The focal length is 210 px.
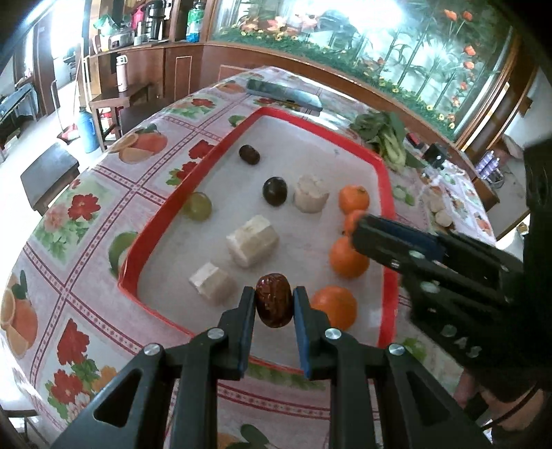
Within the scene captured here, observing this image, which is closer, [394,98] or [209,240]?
[209,240]

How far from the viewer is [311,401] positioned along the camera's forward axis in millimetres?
123

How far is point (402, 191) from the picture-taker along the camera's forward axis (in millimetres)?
299

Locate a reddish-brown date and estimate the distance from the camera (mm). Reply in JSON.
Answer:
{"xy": [273, 299], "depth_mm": 112}

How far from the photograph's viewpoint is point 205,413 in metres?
0.040

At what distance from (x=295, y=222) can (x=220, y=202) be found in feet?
0.241

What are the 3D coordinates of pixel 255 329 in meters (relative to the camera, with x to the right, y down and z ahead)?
(-0.013, 0.066, 0.143)

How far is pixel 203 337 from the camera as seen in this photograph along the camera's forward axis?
0.074 meters

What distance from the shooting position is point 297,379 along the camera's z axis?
131mm

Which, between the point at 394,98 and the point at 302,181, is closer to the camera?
the point at 302,181

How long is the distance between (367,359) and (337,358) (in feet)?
0.043

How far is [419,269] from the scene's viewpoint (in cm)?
8.3

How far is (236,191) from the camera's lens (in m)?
0.202

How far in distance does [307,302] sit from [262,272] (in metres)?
0.071

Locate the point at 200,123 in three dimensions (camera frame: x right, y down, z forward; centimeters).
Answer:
(-10.0, -16.0, 25.3)

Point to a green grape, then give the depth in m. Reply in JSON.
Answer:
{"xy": [198, 206], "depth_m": 0.167}

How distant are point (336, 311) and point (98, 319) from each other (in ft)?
0.583

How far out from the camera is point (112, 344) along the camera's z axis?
10.6cm

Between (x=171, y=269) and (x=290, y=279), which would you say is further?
(x=290, y=279)
